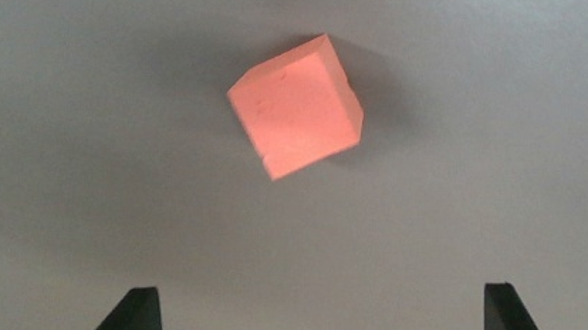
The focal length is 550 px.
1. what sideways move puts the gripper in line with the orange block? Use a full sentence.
For the fingers to line up with the orange block, the hand should shift 2.5 cm to the left.
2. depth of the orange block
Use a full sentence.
In this image, the depth of the orange block is roughly 31.6 cm.
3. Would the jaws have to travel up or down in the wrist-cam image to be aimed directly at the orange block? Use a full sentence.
Judging by the wrist camera, the tool tip reaches alignment with the orange block by moving up.
